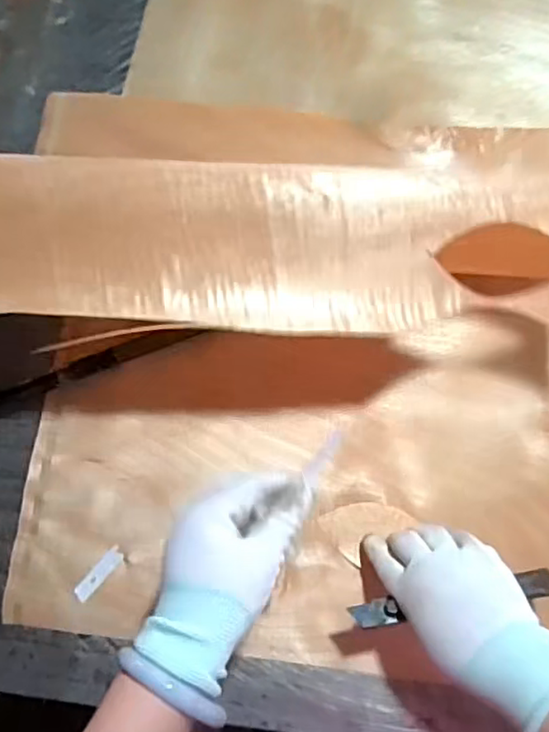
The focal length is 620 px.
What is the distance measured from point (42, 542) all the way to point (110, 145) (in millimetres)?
380

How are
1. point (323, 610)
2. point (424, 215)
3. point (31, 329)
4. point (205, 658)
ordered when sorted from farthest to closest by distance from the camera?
point (31, 329), point (323, 610), point (424, 215), point (205, 658)

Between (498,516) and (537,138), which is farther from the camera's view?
(537,138)

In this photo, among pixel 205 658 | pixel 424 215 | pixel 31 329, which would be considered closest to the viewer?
pixel 205 658

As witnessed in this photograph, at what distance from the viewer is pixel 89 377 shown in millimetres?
565

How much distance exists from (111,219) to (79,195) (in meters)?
0.026

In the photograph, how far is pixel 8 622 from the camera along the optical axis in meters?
0.538

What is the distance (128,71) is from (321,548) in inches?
20.37

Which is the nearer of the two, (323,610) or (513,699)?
(513,699)

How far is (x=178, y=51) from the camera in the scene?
0.691 m

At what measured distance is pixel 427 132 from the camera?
0.634 metres

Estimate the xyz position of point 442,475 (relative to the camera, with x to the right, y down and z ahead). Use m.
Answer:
(0.146, 0.096, 0.524)

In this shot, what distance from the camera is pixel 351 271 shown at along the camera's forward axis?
467 mm

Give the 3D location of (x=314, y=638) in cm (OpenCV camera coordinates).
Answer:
(3.3, 22.8, 50.0)

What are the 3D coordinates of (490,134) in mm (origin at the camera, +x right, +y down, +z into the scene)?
(211, -223, 616)

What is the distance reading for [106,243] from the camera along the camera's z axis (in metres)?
0.467

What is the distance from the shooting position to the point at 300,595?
20.11 inches

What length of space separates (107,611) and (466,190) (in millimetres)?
452

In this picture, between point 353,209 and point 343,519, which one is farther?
point 343,519

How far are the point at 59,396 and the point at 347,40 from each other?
46.6 centimetres

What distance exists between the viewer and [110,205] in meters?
0.467

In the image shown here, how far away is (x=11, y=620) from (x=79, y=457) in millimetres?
150

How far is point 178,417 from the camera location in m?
0.564
